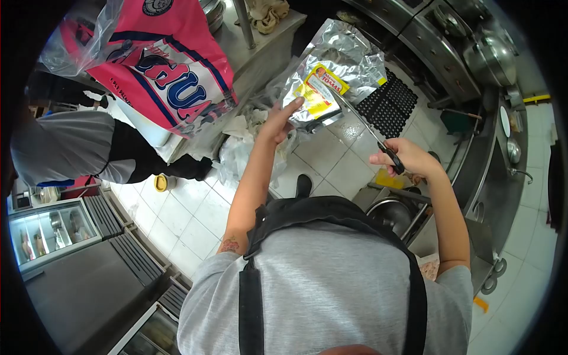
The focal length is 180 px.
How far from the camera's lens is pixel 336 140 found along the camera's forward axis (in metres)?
1.298

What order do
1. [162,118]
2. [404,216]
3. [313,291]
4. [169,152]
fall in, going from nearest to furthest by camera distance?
[313,291] < [162,118] < [169,152] < [404,216]

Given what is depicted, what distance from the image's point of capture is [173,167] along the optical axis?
889 mm

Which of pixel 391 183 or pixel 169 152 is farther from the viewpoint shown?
pixel 391 183

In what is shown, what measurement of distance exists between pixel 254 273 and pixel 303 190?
1120 mm

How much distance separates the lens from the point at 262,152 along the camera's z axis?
0.400 meters

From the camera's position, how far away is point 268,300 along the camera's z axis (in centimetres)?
16.8

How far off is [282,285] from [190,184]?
1.405 m

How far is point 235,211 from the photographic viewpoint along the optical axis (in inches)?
14.89

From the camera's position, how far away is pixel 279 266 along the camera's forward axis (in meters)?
0.201

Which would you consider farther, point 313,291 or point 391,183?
point 391,183

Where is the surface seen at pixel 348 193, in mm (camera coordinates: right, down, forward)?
(463, 59, 1291)

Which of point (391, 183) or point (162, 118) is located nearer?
point (162, 118)

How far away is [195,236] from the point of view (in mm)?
1368

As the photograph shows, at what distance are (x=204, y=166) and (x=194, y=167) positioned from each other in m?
0.108

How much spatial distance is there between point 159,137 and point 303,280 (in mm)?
545

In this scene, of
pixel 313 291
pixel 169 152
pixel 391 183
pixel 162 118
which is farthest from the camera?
pixel 391 183

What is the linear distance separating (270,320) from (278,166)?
0.616 metres

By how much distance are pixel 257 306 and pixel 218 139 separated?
79.6cm

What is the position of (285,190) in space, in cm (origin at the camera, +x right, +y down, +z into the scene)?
(-0.3, 3.1, 129.9)

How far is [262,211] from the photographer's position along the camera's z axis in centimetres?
27.3

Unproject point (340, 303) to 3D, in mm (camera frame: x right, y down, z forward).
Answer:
(56, 120, 150)

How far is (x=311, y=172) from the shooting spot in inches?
51.65
